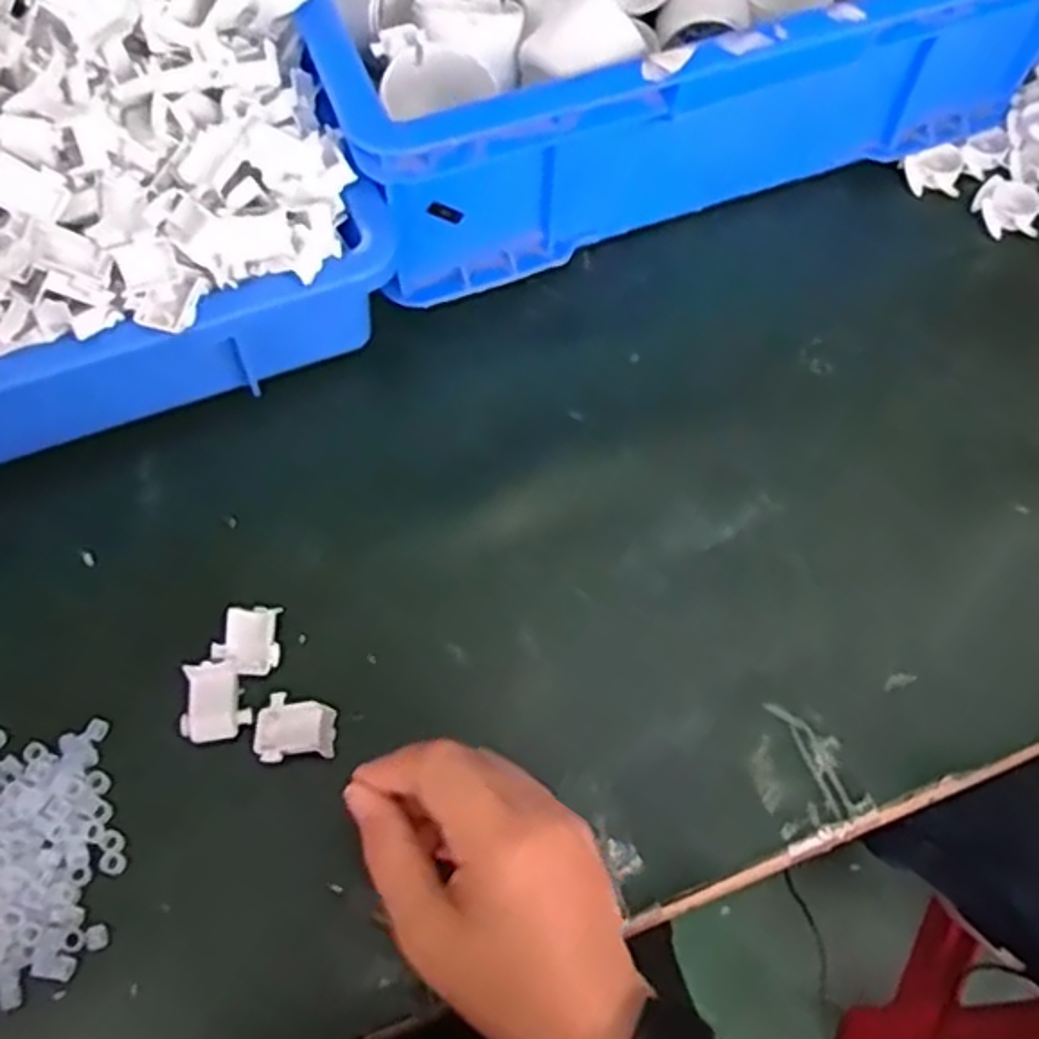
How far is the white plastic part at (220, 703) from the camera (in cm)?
44.3
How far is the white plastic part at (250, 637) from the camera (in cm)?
45.9
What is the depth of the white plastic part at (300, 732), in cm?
44.2
